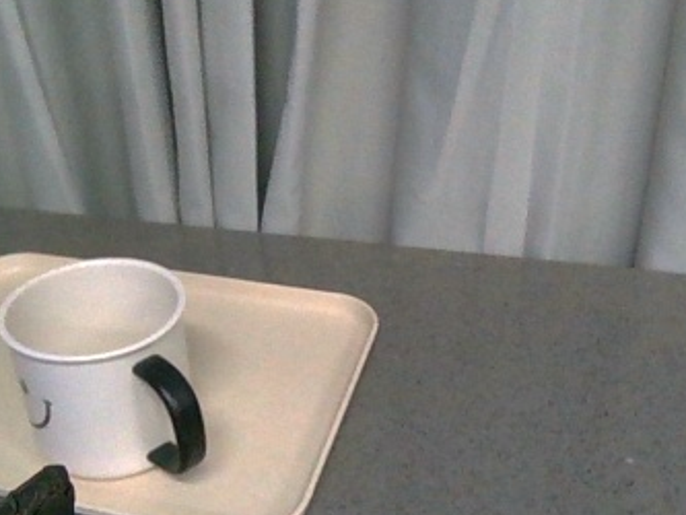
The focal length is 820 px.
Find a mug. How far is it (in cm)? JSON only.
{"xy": [91, 330], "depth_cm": 48.0}
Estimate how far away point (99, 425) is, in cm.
41.8
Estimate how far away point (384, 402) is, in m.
0.50
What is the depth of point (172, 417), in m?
0.40
